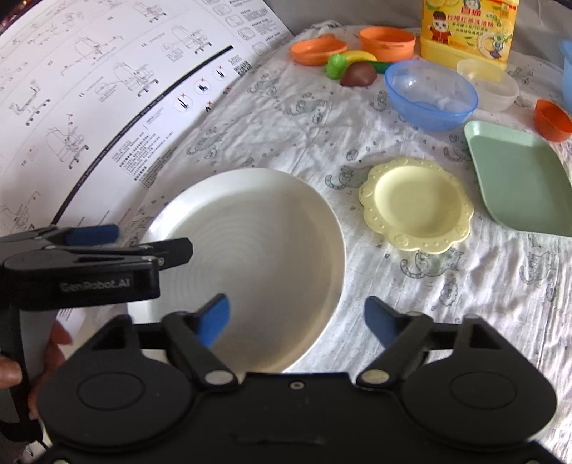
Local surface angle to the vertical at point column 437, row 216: 84°
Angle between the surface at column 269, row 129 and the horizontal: 0°
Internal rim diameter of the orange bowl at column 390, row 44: 3.4 in
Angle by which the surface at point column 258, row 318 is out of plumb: 71°
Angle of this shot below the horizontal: 57°
